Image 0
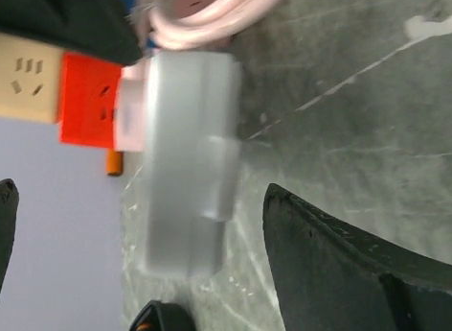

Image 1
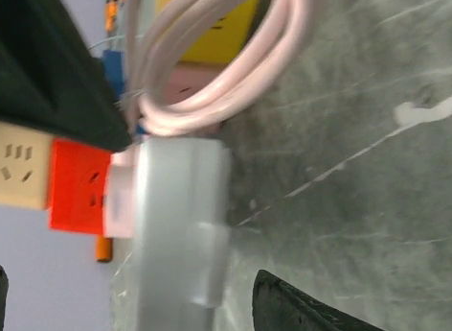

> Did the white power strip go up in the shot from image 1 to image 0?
Yes
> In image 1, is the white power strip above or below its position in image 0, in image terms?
Below
